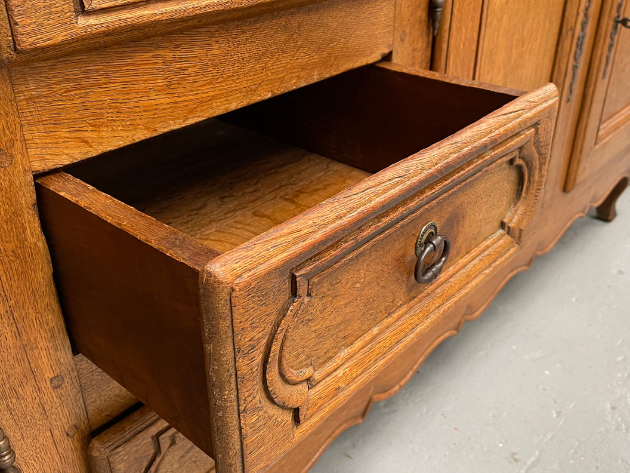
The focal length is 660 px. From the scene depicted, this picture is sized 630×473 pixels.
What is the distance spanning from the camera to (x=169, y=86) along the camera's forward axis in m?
0.60

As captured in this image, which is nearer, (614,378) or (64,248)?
(64,248)

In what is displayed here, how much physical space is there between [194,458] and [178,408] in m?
0.32

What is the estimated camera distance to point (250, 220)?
0.77 metres

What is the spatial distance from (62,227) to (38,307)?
0.09m

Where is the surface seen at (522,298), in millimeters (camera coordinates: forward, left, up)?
(1632, -515, -153)

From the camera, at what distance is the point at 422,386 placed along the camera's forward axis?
1.37m

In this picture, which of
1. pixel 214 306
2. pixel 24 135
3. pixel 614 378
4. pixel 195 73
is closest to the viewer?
pixel 214 306

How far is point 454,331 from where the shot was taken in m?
1.33

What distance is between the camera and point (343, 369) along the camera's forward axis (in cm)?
59

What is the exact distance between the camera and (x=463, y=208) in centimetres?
67

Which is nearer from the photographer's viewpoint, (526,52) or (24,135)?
(24,135)

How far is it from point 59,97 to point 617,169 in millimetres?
1636

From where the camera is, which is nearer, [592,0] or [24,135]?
[24,135]

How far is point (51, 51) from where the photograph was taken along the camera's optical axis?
497mm

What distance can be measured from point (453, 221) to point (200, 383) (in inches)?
12.1

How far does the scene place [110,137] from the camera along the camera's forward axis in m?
0.58

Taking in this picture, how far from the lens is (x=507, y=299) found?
1626 millimetres

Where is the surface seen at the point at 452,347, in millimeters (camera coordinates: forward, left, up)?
(1475, -306, -246)

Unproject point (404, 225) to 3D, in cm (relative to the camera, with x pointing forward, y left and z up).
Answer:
(58, -8, 1)

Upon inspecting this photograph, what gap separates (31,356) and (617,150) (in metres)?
1.53

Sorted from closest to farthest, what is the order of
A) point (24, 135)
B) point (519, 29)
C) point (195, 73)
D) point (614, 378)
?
point (24, 135)
point (195, 73)
point (519, 29)
point (614, 378)

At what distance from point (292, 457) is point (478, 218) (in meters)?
0.51
